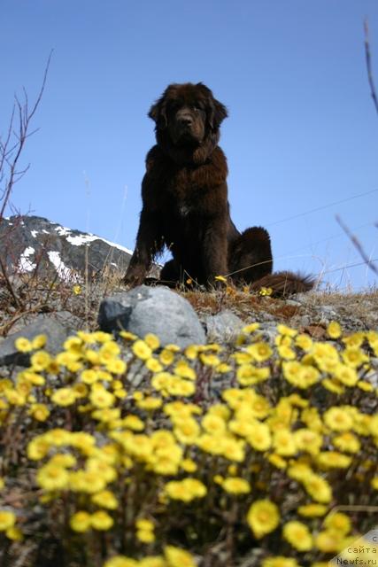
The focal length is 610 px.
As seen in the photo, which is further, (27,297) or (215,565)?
(27,297)

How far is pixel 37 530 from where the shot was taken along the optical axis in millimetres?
1940

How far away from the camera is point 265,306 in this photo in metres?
5.29

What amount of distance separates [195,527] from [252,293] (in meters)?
4.16

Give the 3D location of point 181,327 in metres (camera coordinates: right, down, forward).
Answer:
(-0.04, 0.25, 3.50)

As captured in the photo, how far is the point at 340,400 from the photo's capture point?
2561mm

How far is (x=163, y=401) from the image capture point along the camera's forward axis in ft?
8.74

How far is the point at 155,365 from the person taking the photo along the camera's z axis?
2.37 metres

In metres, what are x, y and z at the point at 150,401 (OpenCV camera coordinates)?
(-0.13, 0.40, 2.08)

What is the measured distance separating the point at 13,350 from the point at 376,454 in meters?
1.85

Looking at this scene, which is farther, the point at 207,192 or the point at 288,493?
the point at 207,192

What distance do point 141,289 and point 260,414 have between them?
72.4 inches

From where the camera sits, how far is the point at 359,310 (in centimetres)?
530

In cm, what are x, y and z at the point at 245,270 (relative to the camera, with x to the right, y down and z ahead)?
(67, -15, 714)

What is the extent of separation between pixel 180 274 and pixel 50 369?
441 cm

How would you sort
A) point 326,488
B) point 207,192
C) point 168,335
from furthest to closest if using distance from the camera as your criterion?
point 207,192
point 168,335
point 326,488

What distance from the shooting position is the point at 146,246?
6164 mm

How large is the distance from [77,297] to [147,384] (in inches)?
93.9

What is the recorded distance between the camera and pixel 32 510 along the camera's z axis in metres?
2.04

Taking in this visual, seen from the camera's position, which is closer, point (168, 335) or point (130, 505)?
point (130, 505)

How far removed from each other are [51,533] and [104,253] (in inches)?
669

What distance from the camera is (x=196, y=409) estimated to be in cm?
202

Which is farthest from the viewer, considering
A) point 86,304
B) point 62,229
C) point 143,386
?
point 62,229
